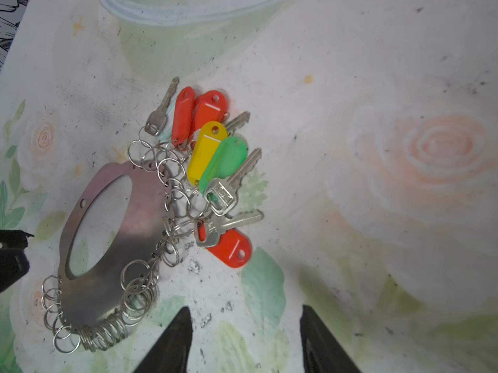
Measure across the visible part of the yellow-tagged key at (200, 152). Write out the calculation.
Actual size ≈ 4.6 cm
Edge pixels: (187, 176), (219, 122)
Size in pixels = sqrt((219 - 187)^2 + (176 - 122)^2) = 63 px
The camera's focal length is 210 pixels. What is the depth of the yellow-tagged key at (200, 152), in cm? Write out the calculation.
Distance from the camera = focal length * actual size / size in pixels = 210 * 4.6 / 63 = 15.3 cm
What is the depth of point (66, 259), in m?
0.220
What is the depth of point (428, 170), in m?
0.118
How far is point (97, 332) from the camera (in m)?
0.190
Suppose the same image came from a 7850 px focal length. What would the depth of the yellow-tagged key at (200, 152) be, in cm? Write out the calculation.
Distance from the camera = focal length * actual size / size in pixels = 7850 * 4.6 / 63 = 573.2 cm
